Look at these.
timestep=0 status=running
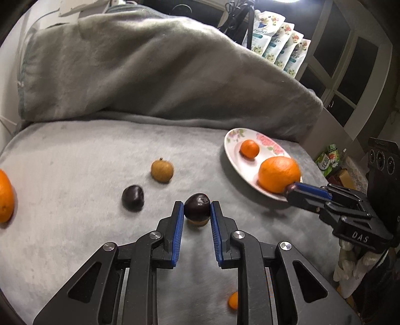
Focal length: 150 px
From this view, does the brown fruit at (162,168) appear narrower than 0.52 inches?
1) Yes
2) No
2) No
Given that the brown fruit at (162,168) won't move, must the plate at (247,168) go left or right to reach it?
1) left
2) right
1) left
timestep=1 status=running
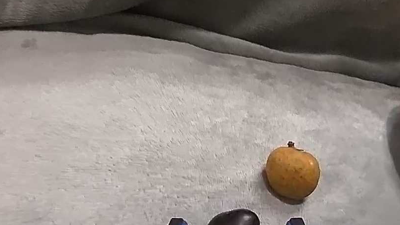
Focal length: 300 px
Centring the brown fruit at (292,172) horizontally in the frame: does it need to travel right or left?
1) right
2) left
2) left
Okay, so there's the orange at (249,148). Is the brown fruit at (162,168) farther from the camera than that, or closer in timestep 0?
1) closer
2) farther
1) closer
